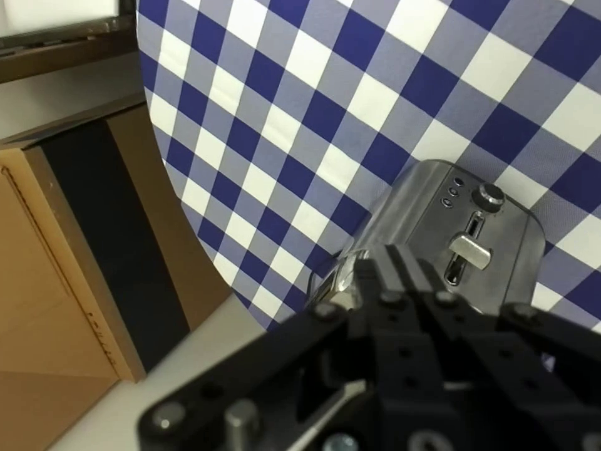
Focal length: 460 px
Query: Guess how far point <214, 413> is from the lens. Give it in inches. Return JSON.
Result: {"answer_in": 3.3}
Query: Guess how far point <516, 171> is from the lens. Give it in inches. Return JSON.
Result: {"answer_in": 17.2}
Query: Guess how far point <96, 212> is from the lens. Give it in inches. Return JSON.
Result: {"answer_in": 36.8}
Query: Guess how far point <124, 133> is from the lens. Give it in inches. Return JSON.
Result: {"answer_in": 38.9}
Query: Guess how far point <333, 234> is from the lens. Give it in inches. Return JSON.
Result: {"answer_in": 22.9}
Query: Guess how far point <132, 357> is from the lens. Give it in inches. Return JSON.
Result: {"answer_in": 40.6}
